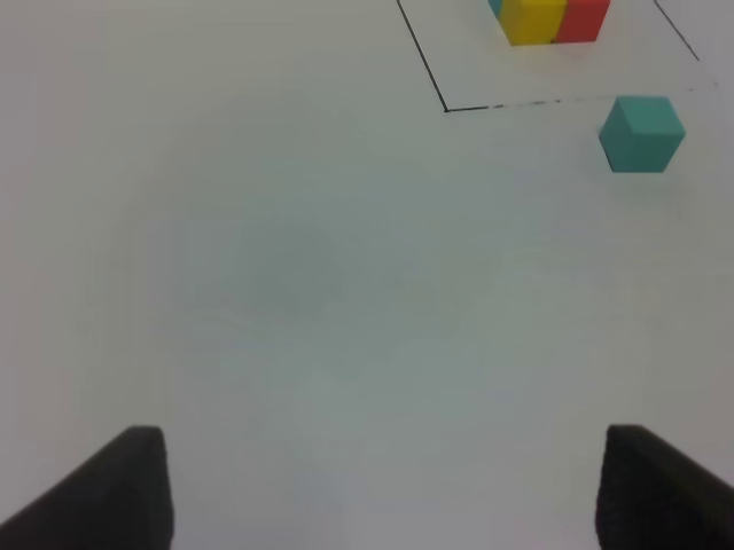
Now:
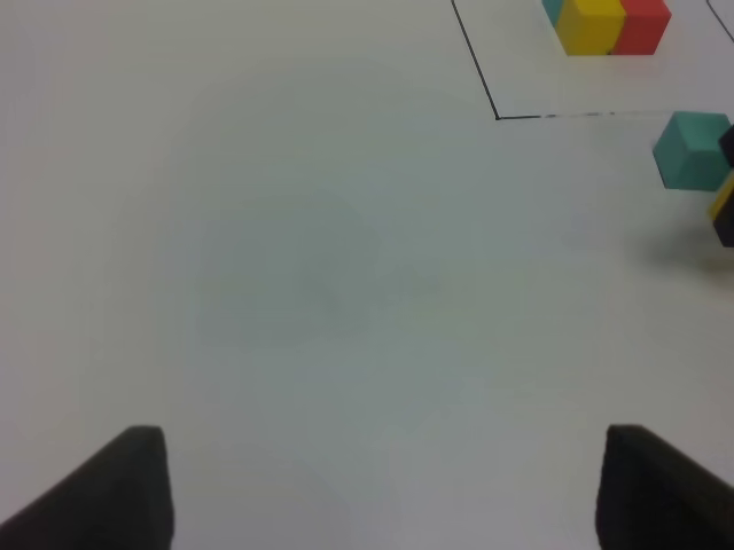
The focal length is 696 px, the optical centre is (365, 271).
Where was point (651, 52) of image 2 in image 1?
[593, 39]
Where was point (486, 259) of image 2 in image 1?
[444, 251]
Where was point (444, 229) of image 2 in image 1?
[400, 224]
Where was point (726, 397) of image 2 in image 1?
[682, 371]
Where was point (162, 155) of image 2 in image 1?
[110, 165]
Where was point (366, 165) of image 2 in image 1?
[319, 165]
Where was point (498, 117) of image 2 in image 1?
[447, 110]
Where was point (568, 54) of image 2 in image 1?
[512, 44]
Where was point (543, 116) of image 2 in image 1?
[490, 106]
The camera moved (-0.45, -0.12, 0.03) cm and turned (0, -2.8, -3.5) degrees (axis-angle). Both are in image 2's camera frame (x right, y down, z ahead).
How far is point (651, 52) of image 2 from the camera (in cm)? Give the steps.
Match in image 1: (593, 39)
Lens distortion: small
With the camera's turn undone = (593, 39) rotated by (0, 2.8, 3.5) degrees = (645, 50)
Parallax in x = 645 - 651 = -6 px, too small to triangulate
Depth ≈ 57.8 cm
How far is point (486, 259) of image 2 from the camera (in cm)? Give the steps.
Match in image 1: (444, 251)
Lens distortion: small
With the camera's turn undone = (444, 251) rotated by (0, 2.8, 3.5) degrees = (480, 257)
Parallax in x = 480 - 486 = -6 px, too small to triangulate
Depth ≈ 44.1 cm
